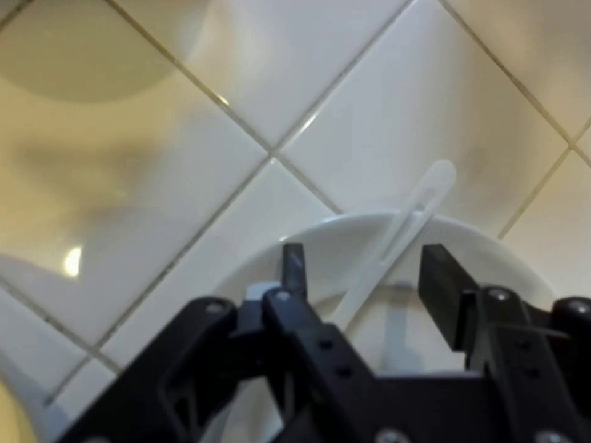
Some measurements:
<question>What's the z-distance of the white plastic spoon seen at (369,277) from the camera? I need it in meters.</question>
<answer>0.205 meters</answer>
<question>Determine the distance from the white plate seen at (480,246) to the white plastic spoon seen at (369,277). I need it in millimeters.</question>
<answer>55 millimeters</answer>
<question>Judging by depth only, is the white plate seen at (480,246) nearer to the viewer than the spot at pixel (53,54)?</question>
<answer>no</answer>
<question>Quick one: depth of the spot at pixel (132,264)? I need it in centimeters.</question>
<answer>18.6 centimeters</answer>
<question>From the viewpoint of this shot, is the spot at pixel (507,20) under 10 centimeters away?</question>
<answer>no</answer>
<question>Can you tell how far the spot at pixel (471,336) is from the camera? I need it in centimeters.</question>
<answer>13.2 centimeters</answer>
